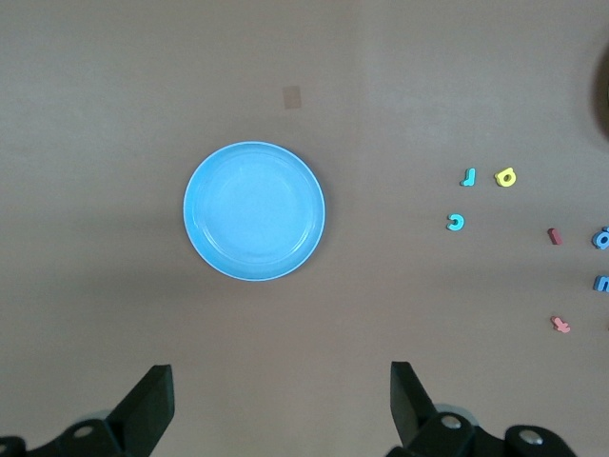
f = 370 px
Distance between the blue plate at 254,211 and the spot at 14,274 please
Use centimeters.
37.4
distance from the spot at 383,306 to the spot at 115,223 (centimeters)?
42.4
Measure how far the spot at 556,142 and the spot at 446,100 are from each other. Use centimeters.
17.8
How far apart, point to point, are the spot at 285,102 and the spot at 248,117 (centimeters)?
5.6
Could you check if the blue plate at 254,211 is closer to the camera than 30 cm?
Nope.
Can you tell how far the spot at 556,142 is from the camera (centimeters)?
53.8
